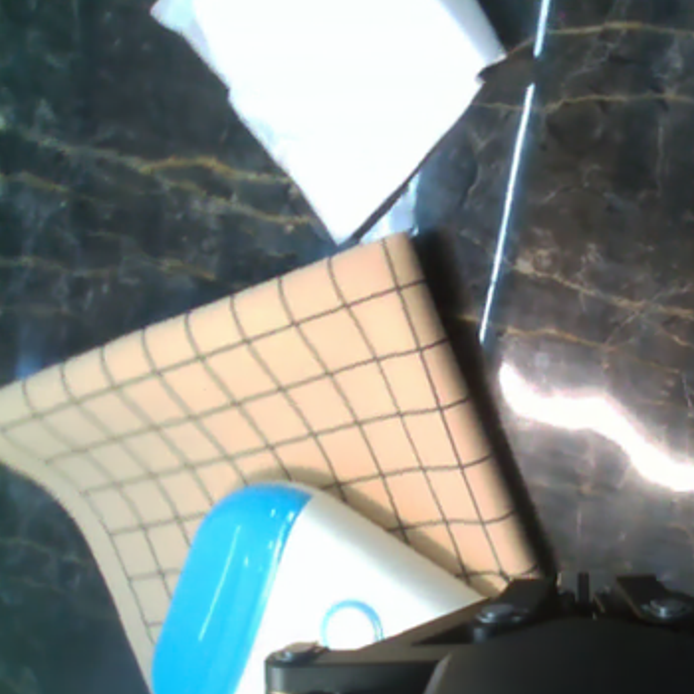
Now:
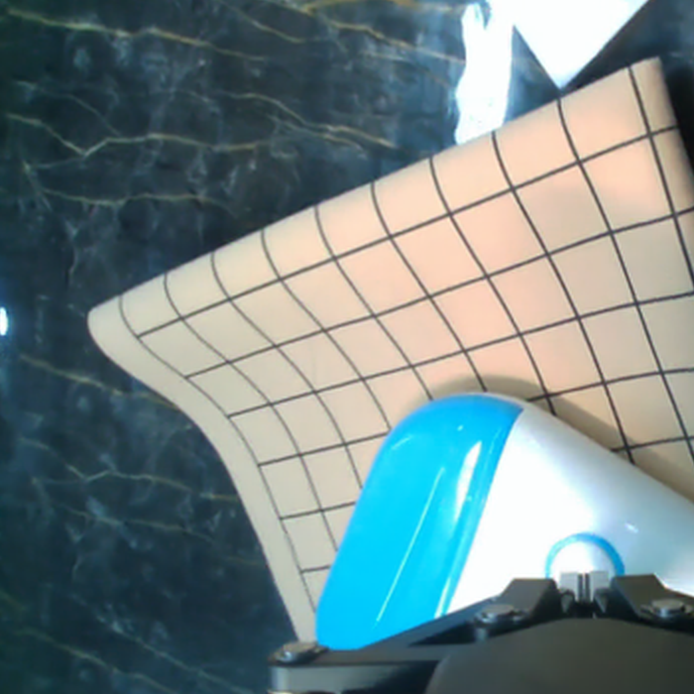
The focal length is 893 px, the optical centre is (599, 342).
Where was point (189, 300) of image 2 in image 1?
[43, 401]
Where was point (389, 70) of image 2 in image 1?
[211, 220]
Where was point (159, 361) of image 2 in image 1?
[22, 449]
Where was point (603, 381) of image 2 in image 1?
[381, 474]
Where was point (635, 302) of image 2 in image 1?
[399, 413]
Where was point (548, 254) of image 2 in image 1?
[328, 374]
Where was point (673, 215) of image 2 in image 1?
[419, 349]
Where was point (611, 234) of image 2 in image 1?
[377, 361]
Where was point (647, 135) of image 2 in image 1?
[396, 289]
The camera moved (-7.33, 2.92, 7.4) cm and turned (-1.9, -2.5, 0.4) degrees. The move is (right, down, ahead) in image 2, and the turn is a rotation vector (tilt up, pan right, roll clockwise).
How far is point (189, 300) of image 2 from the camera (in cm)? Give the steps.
Match in image 1: (43, 401)
Lens distortion: small
With the camera's turn undone = (43, 401) rotated by (1.9, 2.5, -0.4) degrees = (97, 374)
Shift in x = 97 - 189 = -92 px
Pixels from centre = 97 - 599 = -502 px
Depth = (focal length * move right - pixels from centre * move ahead) / shift = (893 * (-7.33) - (-502) * 7.4) / (-92) = (-6545.69 - (-3714.8)) / (-92) = -2830.89 / (-92) = 30.8 cm
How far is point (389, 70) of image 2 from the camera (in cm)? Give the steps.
Match in image 1: (211, 220)
Lens distortion: small
With the camera's turn undone = (211, 220) rotated by (1.9, 2.5, -0.4) degrees = (254, 195)
Shift in x = 254 - 389 = -135 px
Pixels from centre = 254 - 599 = -345 px
Depth = (focal length * move right - pixels from centre * move ahead) / shift = (893 * (-7.33) - (-345) * 7.4) / (-135) = (-6545.69 - (-2553)) / (-135) = -3992.69 / (-135) = 29.6 cm
